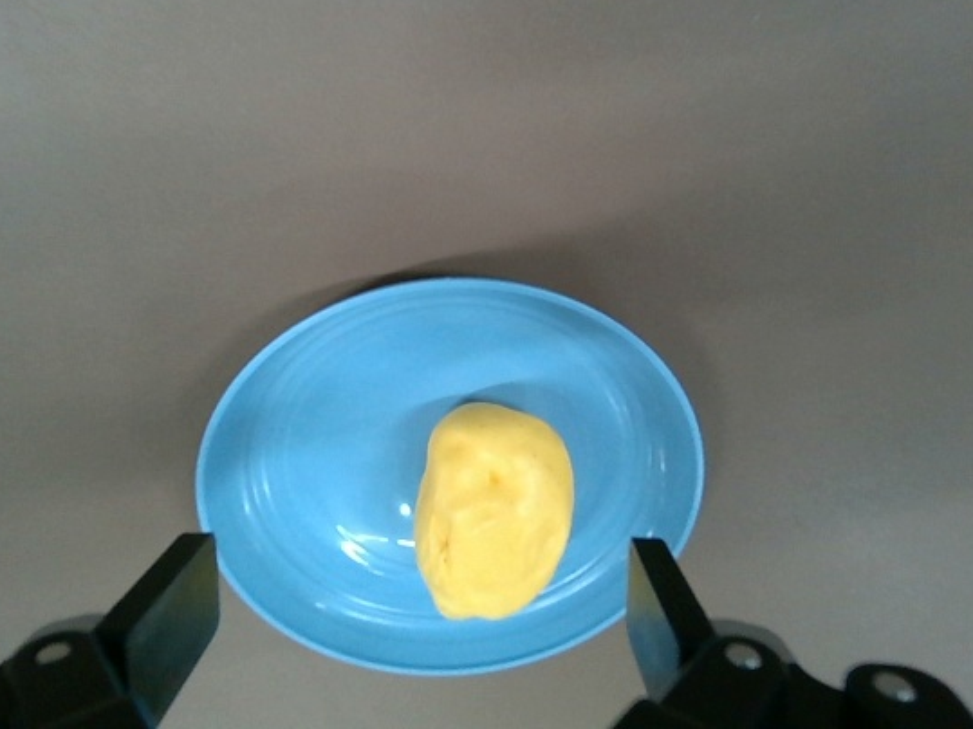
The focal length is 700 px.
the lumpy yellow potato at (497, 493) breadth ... 5.9 centimeters
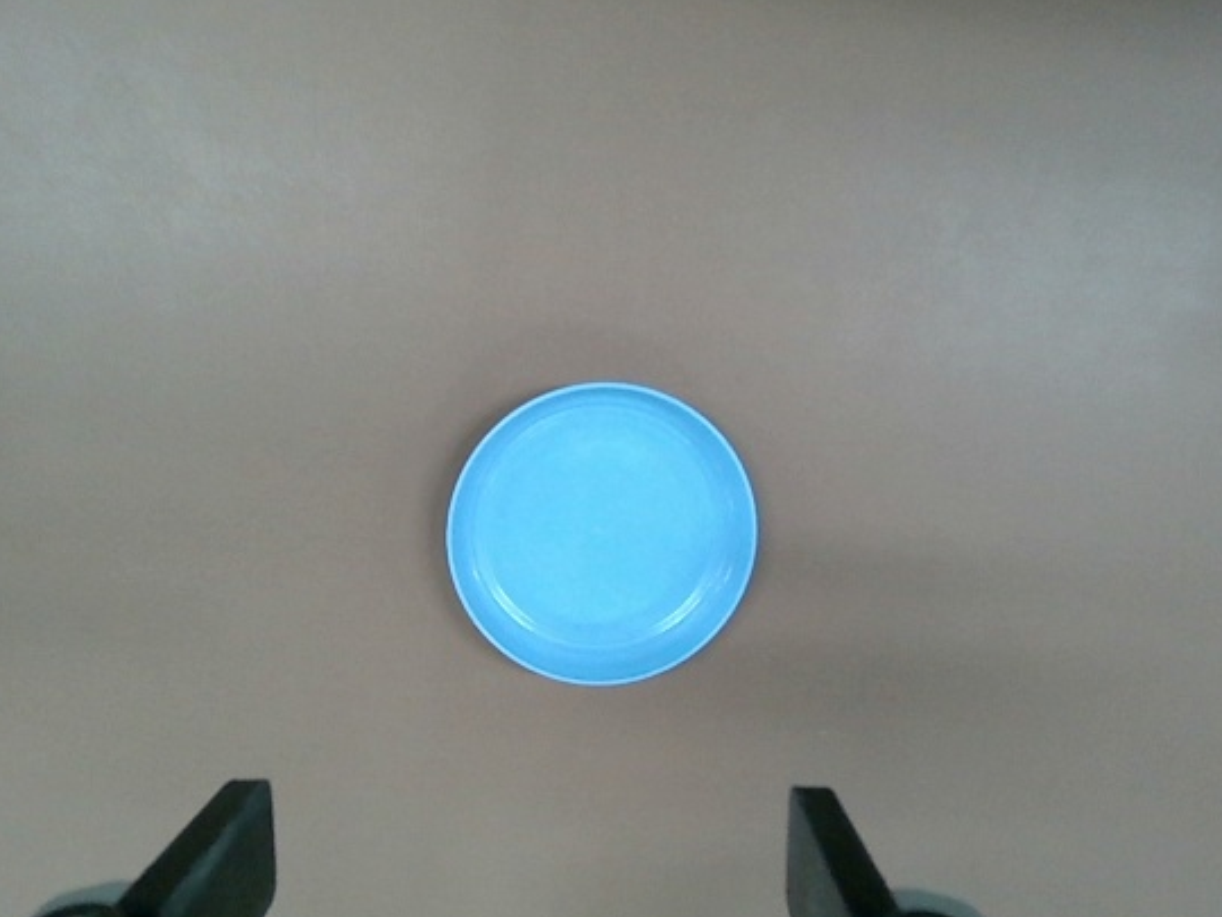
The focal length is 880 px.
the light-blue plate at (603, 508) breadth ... 19.8 centimeters
